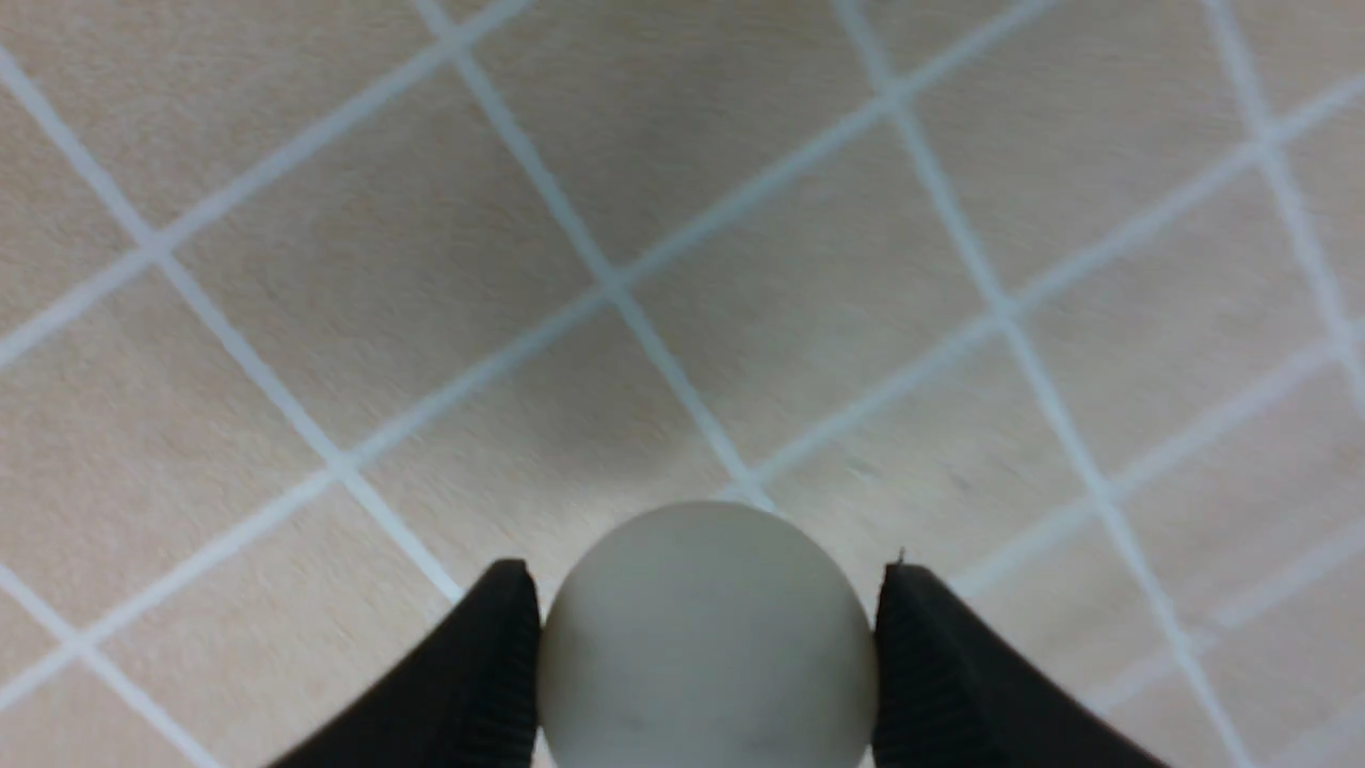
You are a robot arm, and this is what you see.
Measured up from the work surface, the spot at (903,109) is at 0.0 inches.
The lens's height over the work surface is 5.5 inches.
